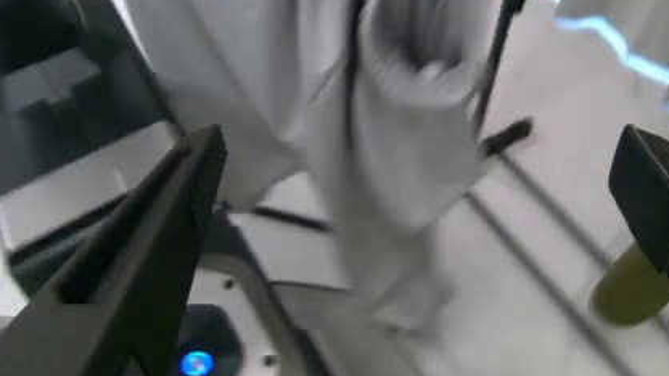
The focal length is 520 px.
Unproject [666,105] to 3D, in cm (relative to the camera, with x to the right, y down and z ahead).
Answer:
(90.8, -22.5, 133.0)

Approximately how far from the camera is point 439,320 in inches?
42.02

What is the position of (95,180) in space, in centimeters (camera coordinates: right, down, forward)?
(-18.1, -0.6, 41.2)

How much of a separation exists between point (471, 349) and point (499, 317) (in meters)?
0.091

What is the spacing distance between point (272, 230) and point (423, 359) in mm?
418

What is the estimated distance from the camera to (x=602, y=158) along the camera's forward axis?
1.253 meters

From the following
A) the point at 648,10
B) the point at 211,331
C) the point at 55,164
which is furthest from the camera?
the point at 648,10

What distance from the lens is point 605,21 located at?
4.863ft

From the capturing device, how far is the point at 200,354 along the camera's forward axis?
348mm

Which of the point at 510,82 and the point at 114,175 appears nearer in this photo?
the point at 114,175

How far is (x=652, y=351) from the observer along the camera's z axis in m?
0.997

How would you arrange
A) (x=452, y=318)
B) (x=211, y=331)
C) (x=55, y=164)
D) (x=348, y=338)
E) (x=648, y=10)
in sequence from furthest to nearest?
(x=648, y=10)
(x=452, y=318)
(x=348, y=338)
(x=55, y=164)
(x=211, y=331)

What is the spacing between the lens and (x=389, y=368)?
2.536ft

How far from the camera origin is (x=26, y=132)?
452 millimetres

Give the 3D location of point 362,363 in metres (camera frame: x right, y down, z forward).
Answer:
(0.043, 0.257, 0.776)

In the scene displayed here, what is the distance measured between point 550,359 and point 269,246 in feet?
2.032

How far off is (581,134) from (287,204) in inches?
30.64

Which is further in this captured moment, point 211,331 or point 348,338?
point 348,338

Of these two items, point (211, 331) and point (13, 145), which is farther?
point (13, 145)

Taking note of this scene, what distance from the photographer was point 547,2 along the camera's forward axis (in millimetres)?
1570

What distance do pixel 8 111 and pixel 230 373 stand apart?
1.017 ft

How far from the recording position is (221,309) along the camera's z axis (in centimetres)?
35.6

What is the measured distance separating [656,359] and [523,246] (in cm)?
33.6
